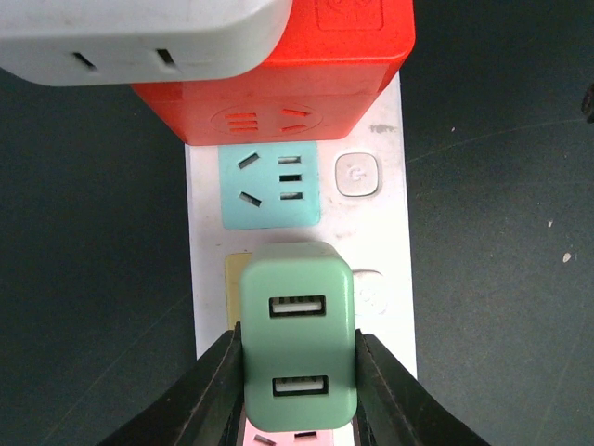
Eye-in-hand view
(1) Do you think the green plug at (298,310) or the white adapter at (57,42) is closer to the camera?
1: the white adapter 2: the green plug
Solution: 1
(2) need width of the socket at (269,180)
1: 34 mm 2: 20 mm 3: 59 mm
Solution: 1
(3) Who's closer to the camera, the socket at (269,180) or the red adapter at (341,50)?
1: the red adapter 2: the socket
Solution: 1
(4) Let me check the distance from the white adapter at (57,42) to the green plug at (298,310).
1: 119 mm 2: 36 mm 3: 215 mm 4: 65 mm
Solution: 4
